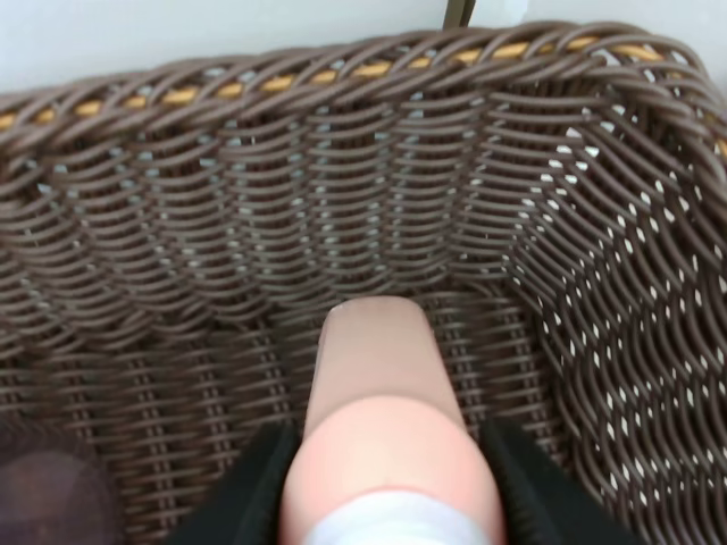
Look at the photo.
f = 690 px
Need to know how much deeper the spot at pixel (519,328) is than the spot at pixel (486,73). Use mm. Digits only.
66
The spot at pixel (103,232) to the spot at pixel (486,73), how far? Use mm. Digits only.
111
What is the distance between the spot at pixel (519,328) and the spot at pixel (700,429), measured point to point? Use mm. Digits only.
72
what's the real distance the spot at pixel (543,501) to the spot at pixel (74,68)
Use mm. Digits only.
187
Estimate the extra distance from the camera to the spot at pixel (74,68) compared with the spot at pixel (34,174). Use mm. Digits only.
42
